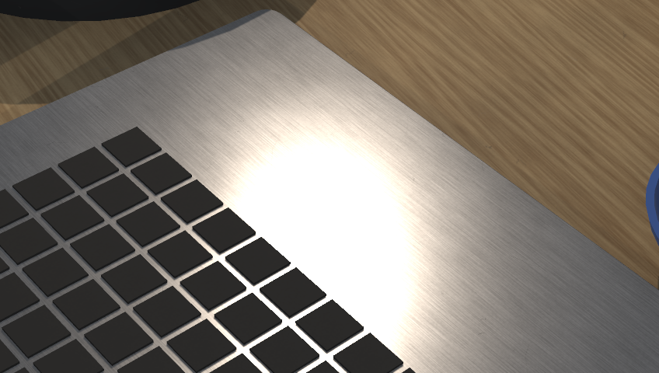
How far off is the surface at [572, 277] from whoever took this picture? Round it. Don't use digits. Nineteen inches
The surface at [572, 277] and the surface at [305, 329]: distance? Round it. Don't use digits. Four inches
Report the point-to-point distance between the surface at [56, 46] and the surface at [279, 113]. Round it. Don't use digits. Four inches
How far is the surface at [34, 361] located from the surface at [303, 43]? Round it. Don't use digits. Eight inches
Range to the surface at [56, 46]? Round it. Don't use digits. Twenty-three inches
Work out how far the surface at [305, 329] is from the camera's viewpoint. Round it. Don't use digits. Eighteen inches
